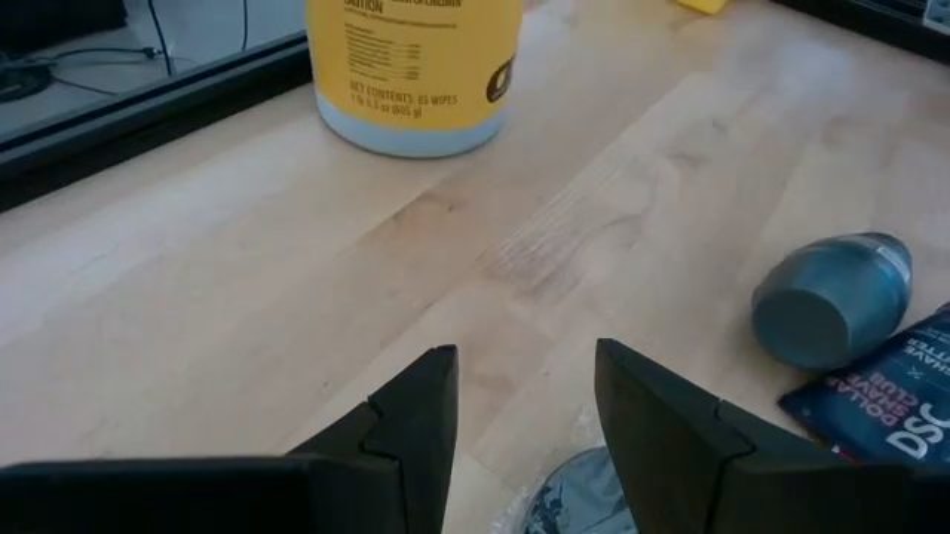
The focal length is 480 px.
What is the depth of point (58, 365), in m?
0.163
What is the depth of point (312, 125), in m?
0.261
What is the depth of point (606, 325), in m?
0.201
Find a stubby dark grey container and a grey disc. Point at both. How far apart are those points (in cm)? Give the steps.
Stubby dark grey container: pixel (829, 298), depth ≈ 16.6 cm
Grey disc: pixel (579, 503), depth ≈ 14.9 cm
Offset in the image plane ≈ 11.0 cm
Depth offset = 16.6 − 14.9 = 1.7 cm
Distance = √(offset in the image plane² + depth offset²) = √(11.0² + 1.7²) = 11.1 cm
